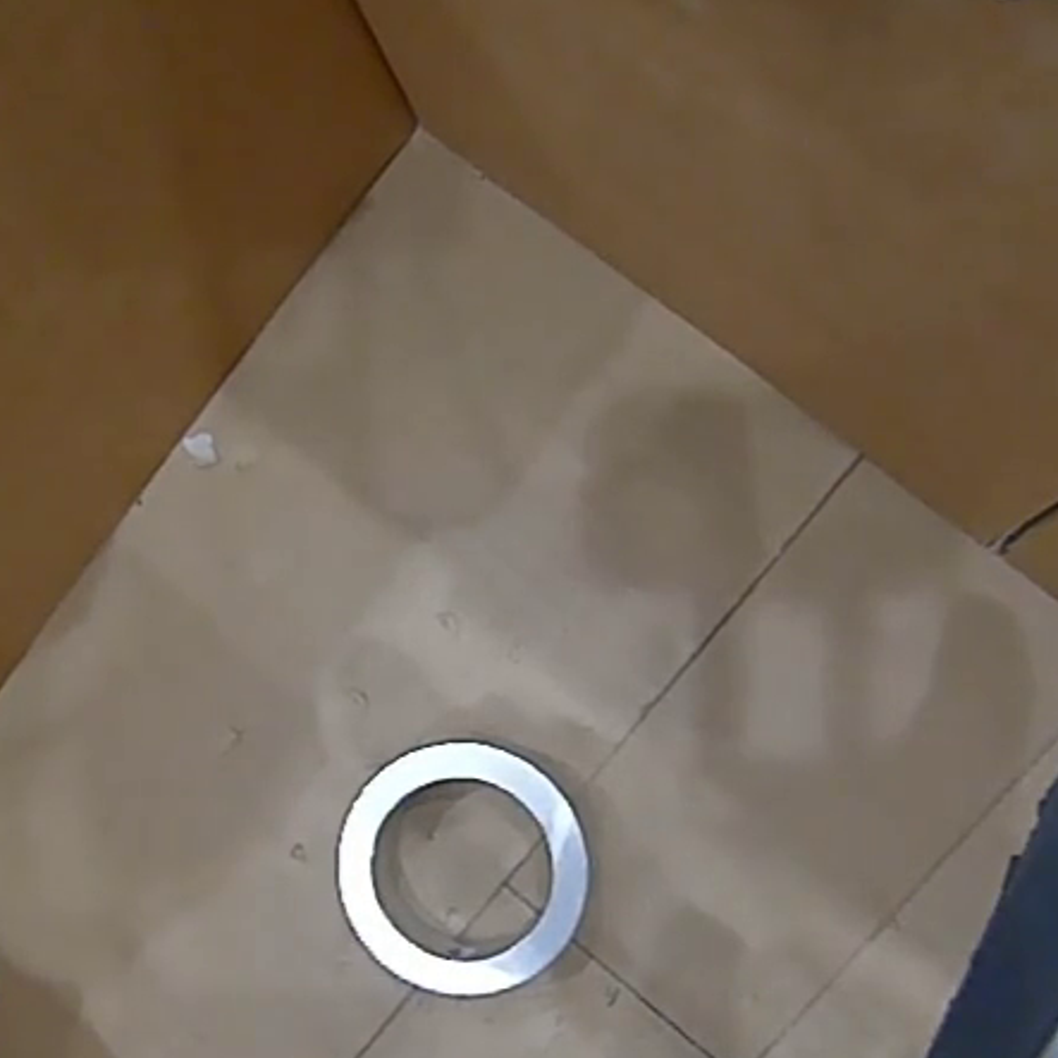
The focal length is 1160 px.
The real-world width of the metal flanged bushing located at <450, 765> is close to 51mm.
